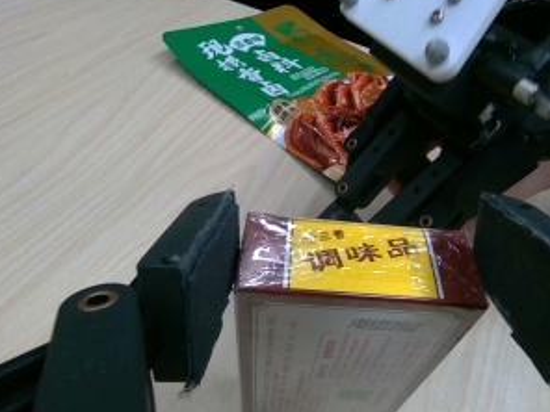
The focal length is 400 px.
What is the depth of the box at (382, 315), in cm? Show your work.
Actual span ≈ 5.1 cm
Edges: (236, 315), (480, 315)
Apparent span = 480 − 236 = 244 px
Distance from the camera = focal length × actual span / apparent span = 400 × 5.1 / 244 = 8.4 cm
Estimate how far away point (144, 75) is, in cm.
34.0
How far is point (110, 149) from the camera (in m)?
0.279
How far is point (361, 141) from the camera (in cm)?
19.1
